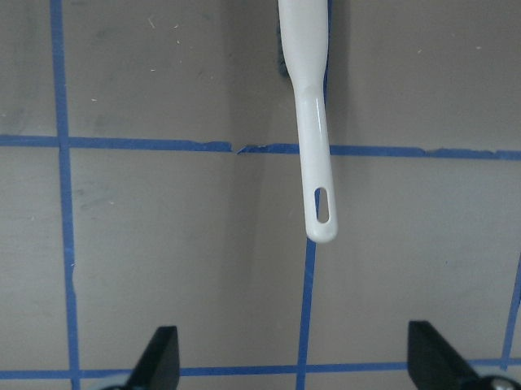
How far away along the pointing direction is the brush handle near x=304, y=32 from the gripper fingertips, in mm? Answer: approx. 143 millimetres
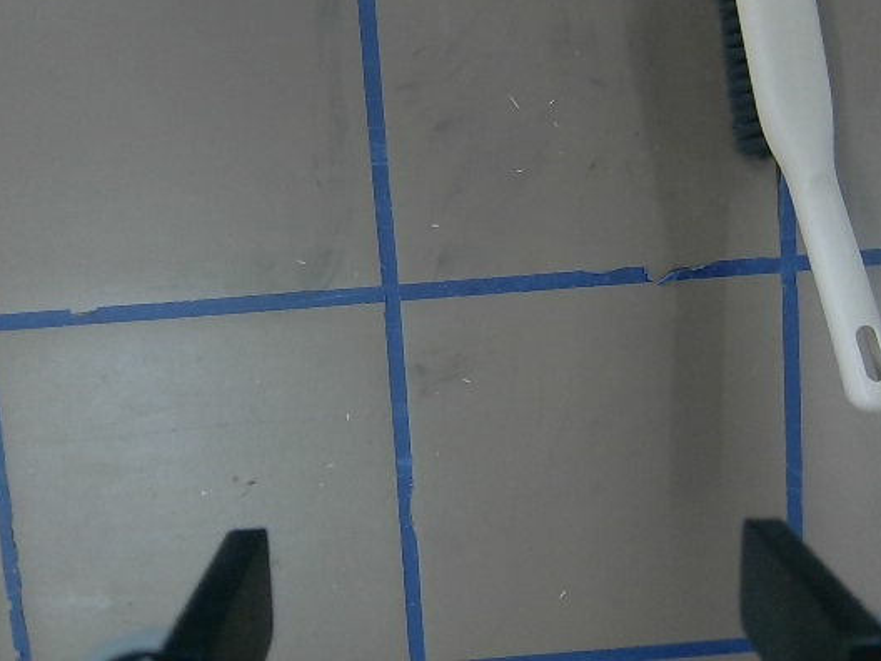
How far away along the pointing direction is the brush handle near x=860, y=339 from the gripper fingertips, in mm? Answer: approx. 228 millimetres
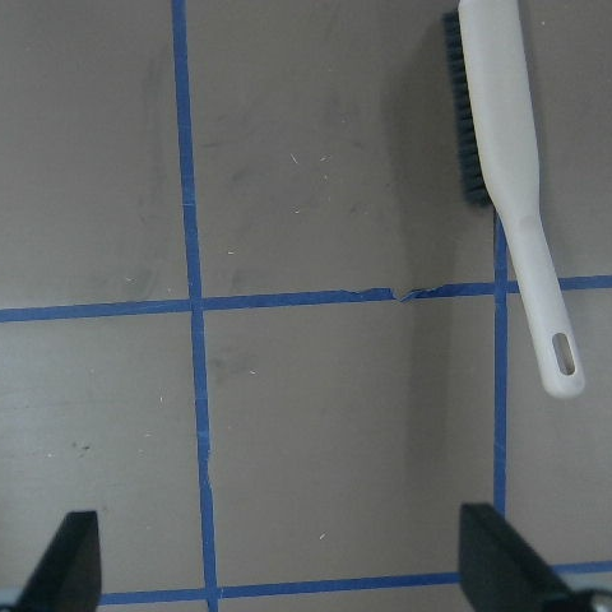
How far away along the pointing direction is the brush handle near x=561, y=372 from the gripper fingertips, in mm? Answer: approx. 223 millimetres
